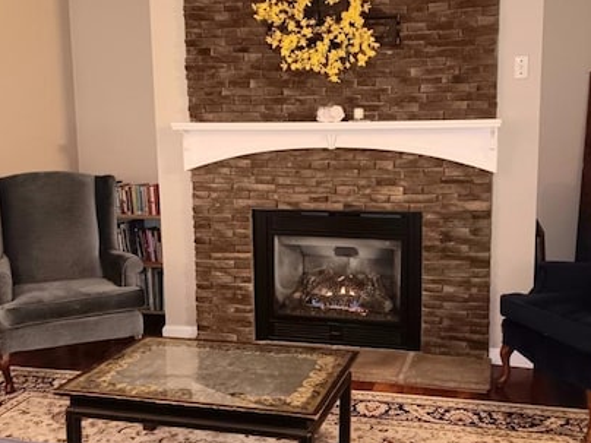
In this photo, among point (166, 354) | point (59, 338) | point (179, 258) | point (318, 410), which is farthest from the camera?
point (179, 258)

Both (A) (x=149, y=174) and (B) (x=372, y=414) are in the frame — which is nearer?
(B) (x=372, y=414)

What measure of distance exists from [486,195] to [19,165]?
2.74 metres

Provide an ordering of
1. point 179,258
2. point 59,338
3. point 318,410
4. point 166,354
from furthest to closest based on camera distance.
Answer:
point 179,258, point 59,338, point 166,354, point 318,410

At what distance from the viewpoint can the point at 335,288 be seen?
4.49 metres

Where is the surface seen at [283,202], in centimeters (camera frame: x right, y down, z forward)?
(-7, -11, 436)

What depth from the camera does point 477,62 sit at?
12.9 ft

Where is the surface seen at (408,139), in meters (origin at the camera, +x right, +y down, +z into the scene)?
(0.60, -0.44, 4.06)

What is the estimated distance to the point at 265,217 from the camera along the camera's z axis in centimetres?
443

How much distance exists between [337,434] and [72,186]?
2213mm

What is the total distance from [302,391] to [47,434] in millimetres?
1286

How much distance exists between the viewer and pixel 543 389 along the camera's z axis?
12.2 feet

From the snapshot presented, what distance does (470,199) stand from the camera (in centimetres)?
404

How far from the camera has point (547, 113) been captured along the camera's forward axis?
4.70 m

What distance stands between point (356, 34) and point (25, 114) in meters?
2.08

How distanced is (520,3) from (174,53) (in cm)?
193

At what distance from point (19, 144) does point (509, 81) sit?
9.37 ft

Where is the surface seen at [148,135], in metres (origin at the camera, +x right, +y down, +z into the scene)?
(-0.97, -0.57, 5.10)

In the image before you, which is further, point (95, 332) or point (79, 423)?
point (95, 332)

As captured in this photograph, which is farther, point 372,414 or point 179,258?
point 179,258

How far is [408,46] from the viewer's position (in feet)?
13.2

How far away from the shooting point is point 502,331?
3723 millimetres

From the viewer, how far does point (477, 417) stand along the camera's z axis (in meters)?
3.37
